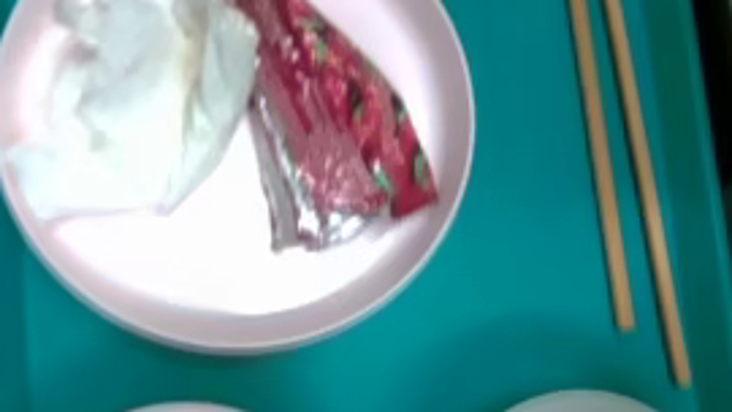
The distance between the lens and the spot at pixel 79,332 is 0.339m.
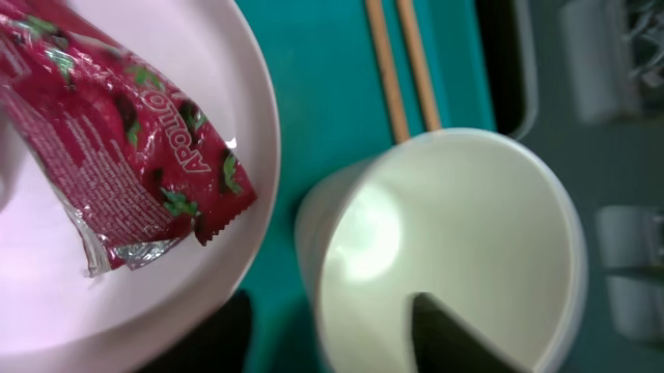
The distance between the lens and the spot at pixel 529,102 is 0.158m.
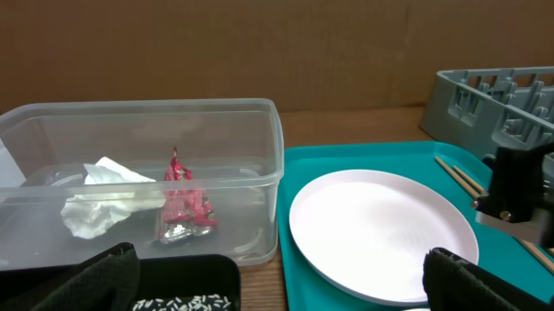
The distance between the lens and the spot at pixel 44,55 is 0.533m.
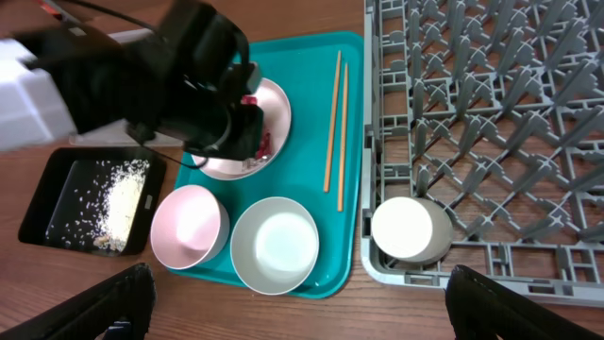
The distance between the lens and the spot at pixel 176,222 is 0.476m.
